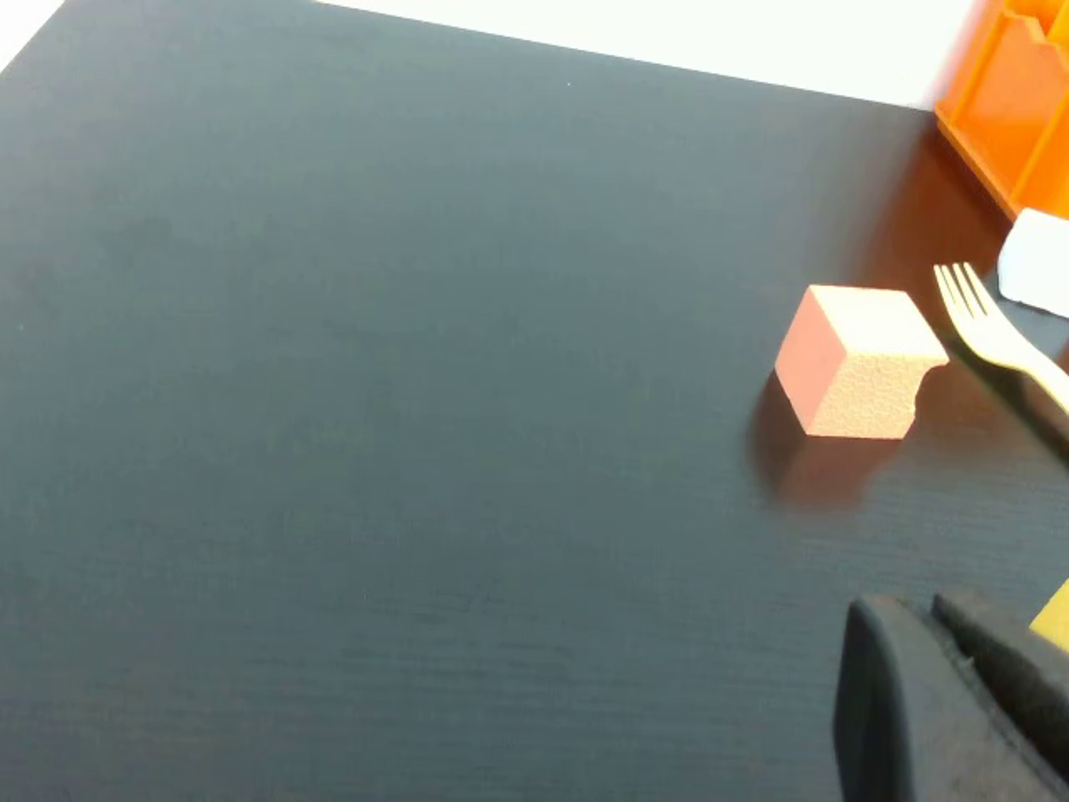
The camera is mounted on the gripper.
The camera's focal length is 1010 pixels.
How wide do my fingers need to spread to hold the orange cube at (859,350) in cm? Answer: ~5.4 centimetres
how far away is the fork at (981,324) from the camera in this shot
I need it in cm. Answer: ~42.2 centimetres
